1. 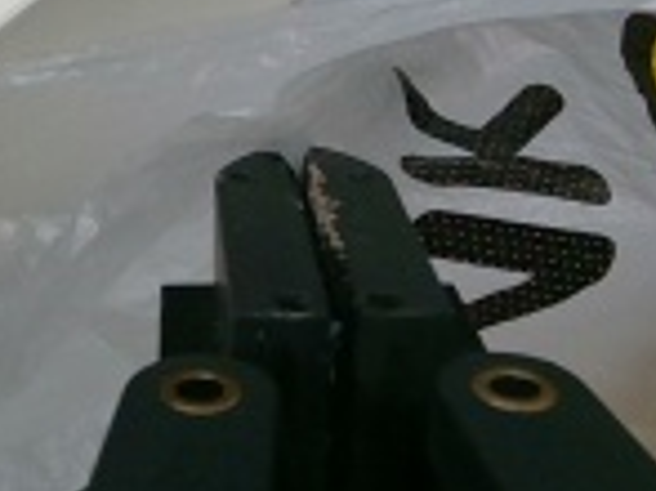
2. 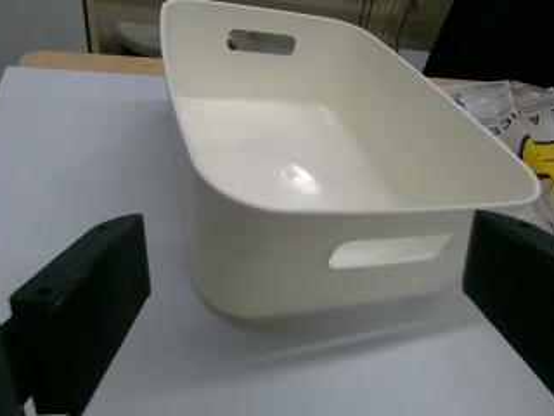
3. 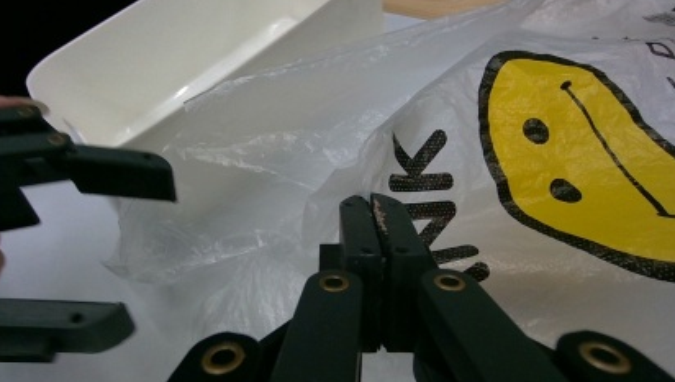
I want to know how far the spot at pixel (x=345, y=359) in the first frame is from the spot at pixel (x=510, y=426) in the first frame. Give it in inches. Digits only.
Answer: 0.6
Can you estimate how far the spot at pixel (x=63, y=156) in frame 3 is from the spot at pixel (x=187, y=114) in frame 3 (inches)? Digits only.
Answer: 3.3
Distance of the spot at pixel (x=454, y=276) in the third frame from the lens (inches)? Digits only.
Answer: 2.7
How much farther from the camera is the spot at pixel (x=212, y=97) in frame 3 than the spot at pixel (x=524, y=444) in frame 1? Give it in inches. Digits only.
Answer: 6.1
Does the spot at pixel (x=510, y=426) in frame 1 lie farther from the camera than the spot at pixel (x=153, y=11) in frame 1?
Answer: no
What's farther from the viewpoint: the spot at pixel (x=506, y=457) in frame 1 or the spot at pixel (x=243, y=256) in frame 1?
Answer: spot at pixel (x=243, y=256) in frame 1
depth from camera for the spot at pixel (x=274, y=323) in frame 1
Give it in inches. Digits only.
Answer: 3.0
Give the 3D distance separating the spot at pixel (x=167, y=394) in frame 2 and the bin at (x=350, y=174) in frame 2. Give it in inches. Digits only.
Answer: 9.4
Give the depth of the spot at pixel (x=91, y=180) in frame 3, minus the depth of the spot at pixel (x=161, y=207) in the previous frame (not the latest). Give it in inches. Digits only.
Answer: -4.6
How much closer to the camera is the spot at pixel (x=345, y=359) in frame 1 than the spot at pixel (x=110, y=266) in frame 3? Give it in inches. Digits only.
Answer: 7.7
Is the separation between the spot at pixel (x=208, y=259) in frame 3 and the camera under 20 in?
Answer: yes
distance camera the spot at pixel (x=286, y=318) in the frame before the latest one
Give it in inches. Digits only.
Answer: 8.8
